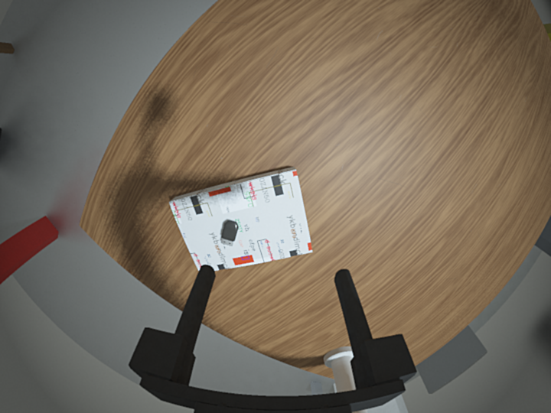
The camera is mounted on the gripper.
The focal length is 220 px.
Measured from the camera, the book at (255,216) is 29 centimetres away.
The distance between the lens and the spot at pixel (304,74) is 25 centimetres.
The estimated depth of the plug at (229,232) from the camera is 29 centimetres.
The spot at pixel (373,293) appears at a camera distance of 38 centimetres.
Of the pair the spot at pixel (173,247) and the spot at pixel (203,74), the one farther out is the spot at pixel (173,247).
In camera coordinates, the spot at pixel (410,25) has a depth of 21 centimetres.
